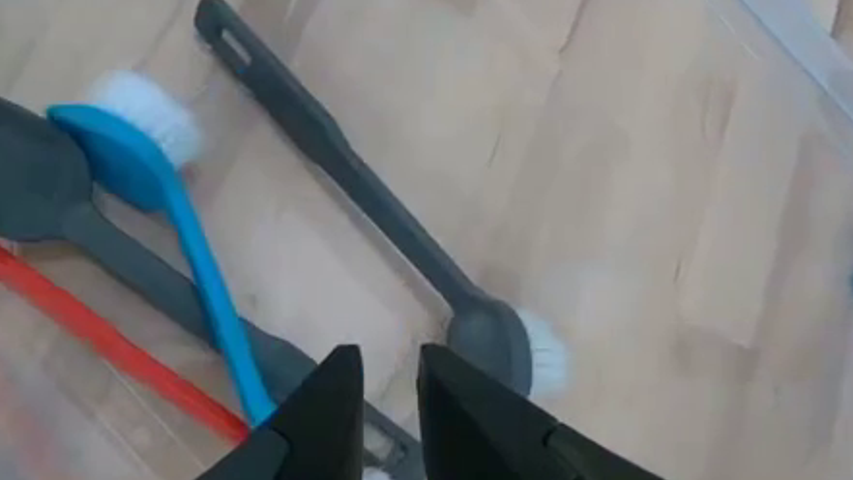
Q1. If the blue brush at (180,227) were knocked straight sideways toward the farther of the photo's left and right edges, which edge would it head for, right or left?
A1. Right.

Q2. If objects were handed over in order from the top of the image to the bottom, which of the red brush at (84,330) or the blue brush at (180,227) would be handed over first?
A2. The blue brush.

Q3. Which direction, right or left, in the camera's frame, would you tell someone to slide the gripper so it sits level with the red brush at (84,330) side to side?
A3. Left.

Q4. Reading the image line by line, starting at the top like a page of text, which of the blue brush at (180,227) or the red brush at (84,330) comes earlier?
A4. The blue brush.

